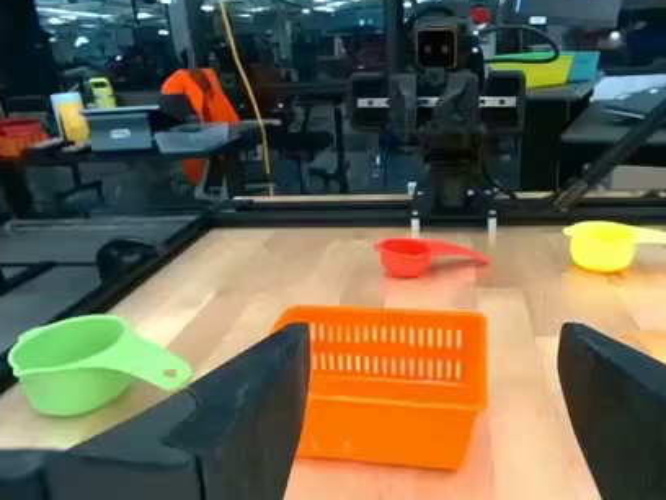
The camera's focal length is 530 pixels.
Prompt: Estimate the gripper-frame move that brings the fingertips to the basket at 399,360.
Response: 0.1 cm to the right, 16.2 cm down, 25.6 cm forward

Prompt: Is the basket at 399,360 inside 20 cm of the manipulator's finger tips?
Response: no

